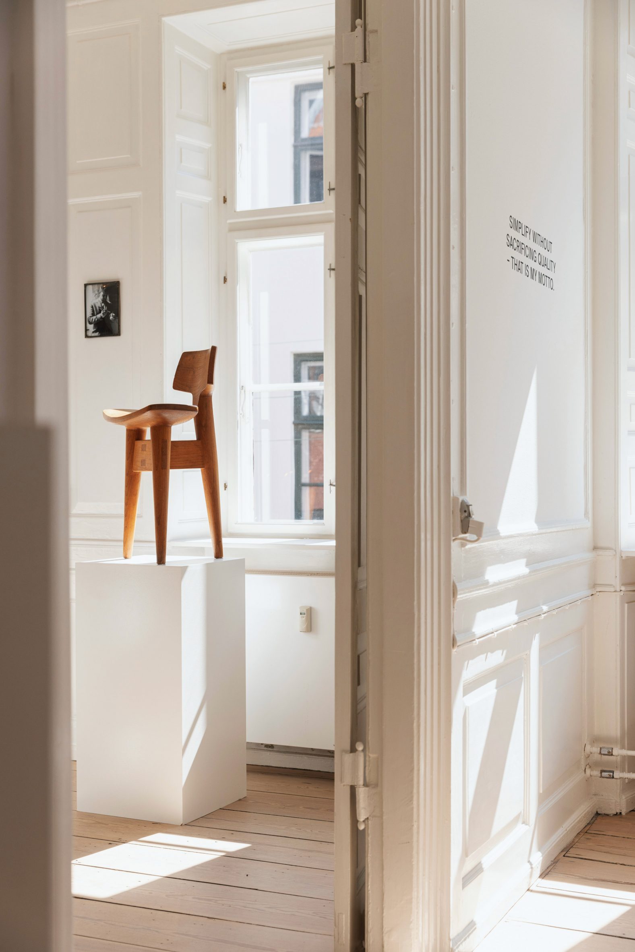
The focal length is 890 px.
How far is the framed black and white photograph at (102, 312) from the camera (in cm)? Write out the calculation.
Opposite edges: (102, 282), (103, 336)
True size ≈ 25.1 cm
Size in pixels = √((103 − 102)² + (336 − 282)²) = 54 px
Distance = focal length × true size / size in pixels = 890 × 25.1 / 54 = 413.7 cm
